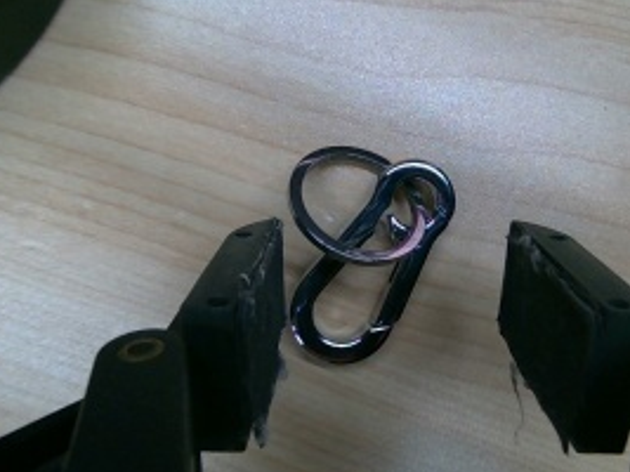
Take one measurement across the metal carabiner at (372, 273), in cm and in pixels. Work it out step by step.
Actual size ≈ 3.6 cm
Edges: (372, 192), (372, 352)
Size in the image = 352 - 192 = 160 px
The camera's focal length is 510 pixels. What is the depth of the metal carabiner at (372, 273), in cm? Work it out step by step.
Distance from the camera = focal length · actual size / size in the image = 510 · 3.6 / 160 = 11.5 cm
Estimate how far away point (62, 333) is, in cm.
10.9
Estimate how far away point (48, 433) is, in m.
0.06
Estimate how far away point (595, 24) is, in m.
0.12
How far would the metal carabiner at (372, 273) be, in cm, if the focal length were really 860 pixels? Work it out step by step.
Distance from the camera = focal length · actual size / size in the image = 860 · 3.6 / 160 = 19.4 cm
